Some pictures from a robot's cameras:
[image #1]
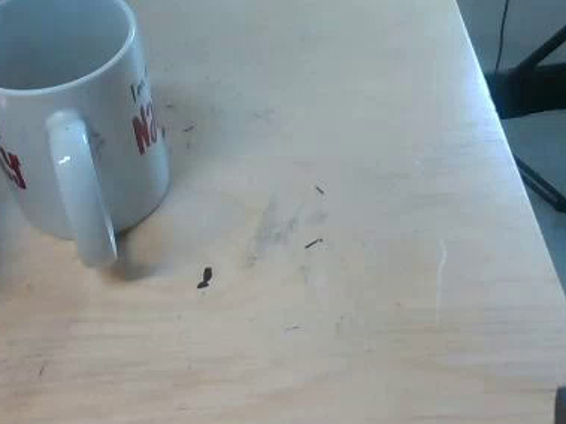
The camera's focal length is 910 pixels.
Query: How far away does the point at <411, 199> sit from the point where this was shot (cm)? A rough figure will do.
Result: 46 cm
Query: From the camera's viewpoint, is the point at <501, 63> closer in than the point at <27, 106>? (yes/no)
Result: no
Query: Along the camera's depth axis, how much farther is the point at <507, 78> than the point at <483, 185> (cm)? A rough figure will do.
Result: 100 cm
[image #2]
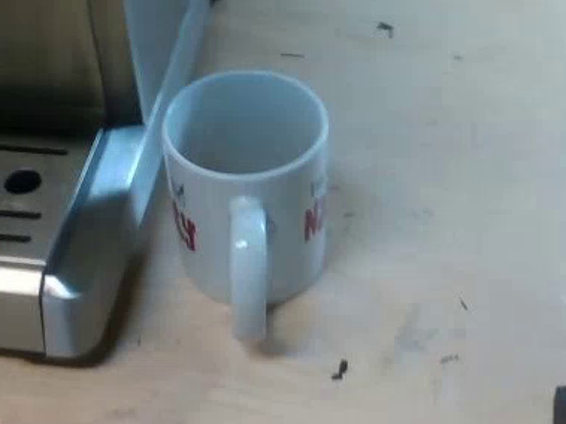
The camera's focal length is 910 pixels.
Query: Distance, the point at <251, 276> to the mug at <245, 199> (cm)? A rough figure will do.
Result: 4 cm
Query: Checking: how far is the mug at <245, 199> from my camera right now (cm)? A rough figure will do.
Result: 43 cm
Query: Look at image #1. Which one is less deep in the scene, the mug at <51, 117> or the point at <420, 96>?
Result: the mug at <51, 117>
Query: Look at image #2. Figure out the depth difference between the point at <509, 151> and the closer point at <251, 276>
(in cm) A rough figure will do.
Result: 16 cm
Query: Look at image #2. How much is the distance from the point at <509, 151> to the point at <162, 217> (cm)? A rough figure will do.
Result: 22 cm
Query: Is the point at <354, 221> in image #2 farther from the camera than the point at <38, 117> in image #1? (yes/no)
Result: yes
